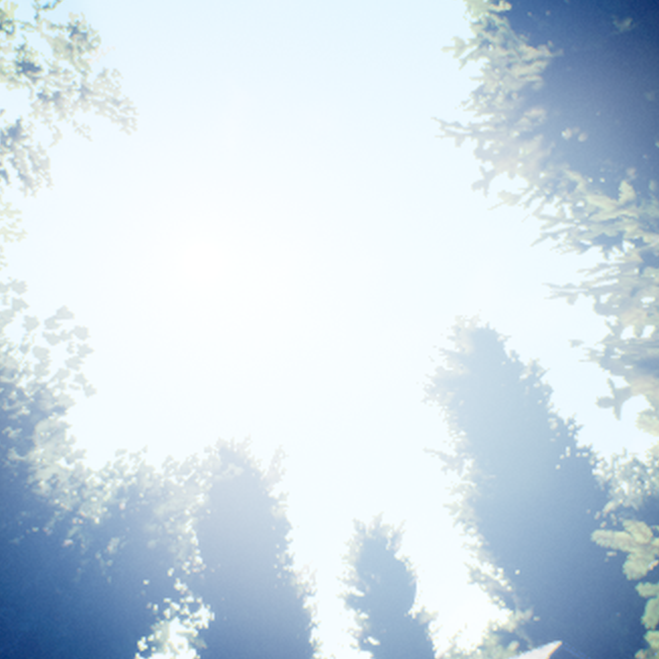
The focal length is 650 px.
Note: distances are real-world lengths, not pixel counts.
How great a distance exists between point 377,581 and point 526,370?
15.4m

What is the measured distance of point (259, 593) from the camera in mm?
30598

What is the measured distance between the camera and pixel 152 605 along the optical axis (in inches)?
1207

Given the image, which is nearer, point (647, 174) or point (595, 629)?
point (647, 174)

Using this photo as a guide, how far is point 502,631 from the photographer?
29796 millimetres

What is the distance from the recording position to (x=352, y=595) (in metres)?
36.8

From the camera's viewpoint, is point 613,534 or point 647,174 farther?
point 647,174

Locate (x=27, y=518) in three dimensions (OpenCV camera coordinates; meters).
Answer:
(-14.63, 9.14, 31.42)

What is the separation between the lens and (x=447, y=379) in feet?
120

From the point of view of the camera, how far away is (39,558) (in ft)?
101

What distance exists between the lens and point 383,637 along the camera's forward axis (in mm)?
34933

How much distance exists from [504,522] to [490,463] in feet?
9.35

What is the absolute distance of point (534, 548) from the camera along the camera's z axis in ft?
99.1

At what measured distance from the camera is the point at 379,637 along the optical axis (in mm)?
36697

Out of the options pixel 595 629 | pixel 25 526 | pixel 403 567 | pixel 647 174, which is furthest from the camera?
pixel 403 567

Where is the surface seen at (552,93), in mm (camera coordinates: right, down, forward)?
(2984, -3148, 8601)

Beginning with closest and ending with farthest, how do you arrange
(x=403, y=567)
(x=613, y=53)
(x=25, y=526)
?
(x=613, y=53), (x=25, y=526), (x=403, y=567)

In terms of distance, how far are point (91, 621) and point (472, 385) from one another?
23.0 metres

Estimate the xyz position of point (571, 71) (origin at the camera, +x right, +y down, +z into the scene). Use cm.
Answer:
(321, -343, 855)

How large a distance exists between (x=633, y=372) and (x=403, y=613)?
1354 inches

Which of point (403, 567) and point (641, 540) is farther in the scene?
point (403, 567)

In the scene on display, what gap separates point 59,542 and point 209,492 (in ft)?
22.9

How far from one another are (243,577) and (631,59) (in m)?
27.5
